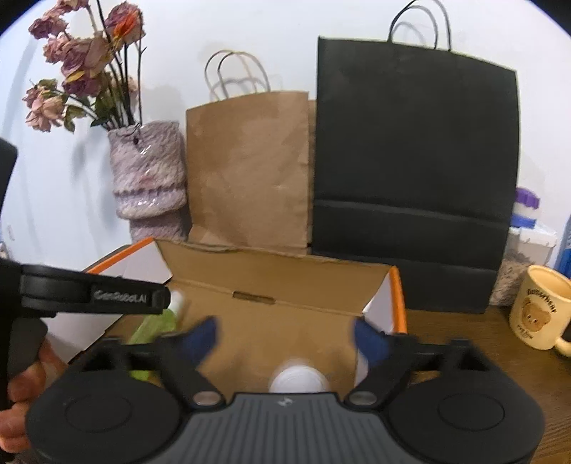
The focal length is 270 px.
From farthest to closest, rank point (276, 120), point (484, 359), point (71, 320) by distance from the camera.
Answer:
point (276, 120) > point (71, 320) > point (484, 359)

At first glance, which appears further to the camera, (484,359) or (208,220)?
(208,220)

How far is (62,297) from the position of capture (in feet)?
0.28

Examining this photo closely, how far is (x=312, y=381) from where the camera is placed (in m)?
0.21

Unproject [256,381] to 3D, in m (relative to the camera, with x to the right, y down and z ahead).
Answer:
(-0.028, 0.114, 0.225)

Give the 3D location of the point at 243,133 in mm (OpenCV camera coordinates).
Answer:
(-61, -175, 342)

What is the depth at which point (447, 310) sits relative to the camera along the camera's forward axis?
306 millimetres

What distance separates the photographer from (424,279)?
303 mm

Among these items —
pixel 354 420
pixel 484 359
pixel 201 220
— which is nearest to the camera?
pixel 354 420

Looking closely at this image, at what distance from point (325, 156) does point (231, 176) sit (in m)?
0.15

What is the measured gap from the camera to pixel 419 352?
0.257 feet

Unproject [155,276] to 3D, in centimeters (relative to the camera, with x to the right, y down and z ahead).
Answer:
(-19.2, 2.7, 35.5)

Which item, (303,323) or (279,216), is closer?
(303,323)

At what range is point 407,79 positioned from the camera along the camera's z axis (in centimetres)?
22.2

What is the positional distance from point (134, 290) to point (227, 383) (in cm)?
14.2

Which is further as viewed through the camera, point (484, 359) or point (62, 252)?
point (62, 252)

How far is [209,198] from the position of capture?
397mm

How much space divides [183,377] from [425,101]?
0.32 meters

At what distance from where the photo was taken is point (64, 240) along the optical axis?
66.0cm

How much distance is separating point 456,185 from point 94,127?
73.5 centimetres

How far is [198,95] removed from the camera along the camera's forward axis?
388 mm

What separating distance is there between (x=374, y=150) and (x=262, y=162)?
6.06 inches

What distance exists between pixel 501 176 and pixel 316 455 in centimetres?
33.5
